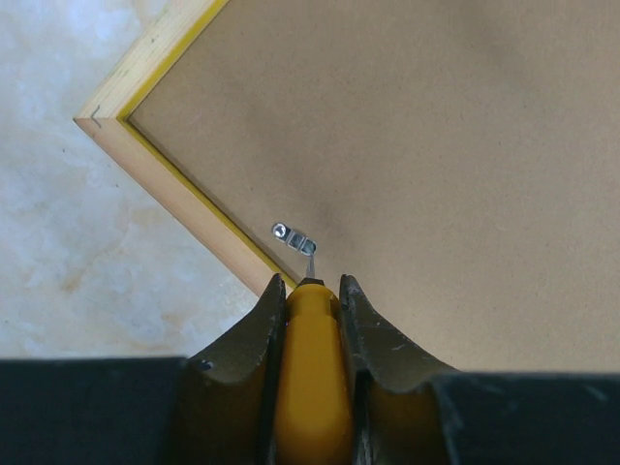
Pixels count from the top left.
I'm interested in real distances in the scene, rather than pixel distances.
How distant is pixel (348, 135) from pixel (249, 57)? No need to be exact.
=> Going straight from pixel (249, 57) to pixel (348, 135) covers 0.06 m.
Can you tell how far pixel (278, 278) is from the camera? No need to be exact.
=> Seen from the camera, pixel (278, 278) lies at a depth of 0.15 m.
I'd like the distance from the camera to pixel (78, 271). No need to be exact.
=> In this image, the depth of pixel (78, 271) is roughly 0.23 m.
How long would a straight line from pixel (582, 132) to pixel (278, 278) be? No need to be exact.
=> Straight-line distance, pixel (582, 132) to pixel (278, 278): 0.16 m.
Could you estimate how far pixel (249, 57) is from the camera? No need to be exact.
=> The depth of pixel (249, 57) is 0.19 m.
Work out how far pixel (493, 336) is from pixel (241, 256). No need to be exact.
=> The distance of pixel (493, 336) from pixel (241, 256) is about 0.13 m.
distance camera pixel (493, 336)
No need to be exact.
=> From where the picture was taken, pixel (493, 336) is about 0.21 m away.
